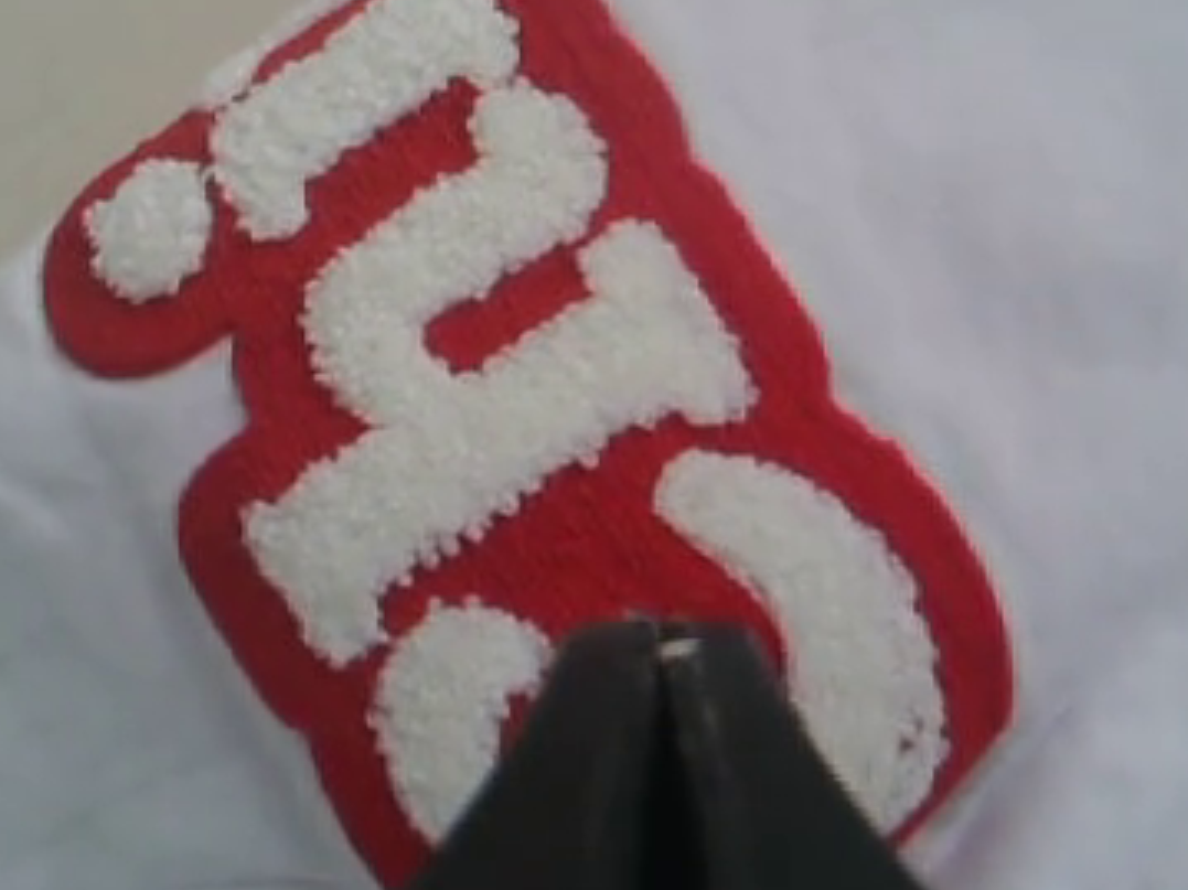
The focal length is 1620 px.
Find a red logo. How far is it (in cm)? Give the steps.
Pixel: (527, 352)
Endpoints: (244, 670), (800, 298)
Apparent size = √((800 − 244)² + (670 − 298)²) = 669 px
Actual size ≈ 8.5 cm
Distance from the camera = focal length × actual size / apparent size = 1620 × 8.5 / 669 = 20.6 cm
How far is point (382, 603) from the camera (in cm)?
20.2
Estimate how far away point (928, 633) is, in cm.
19.7
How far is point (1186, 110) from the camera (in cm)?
21.1
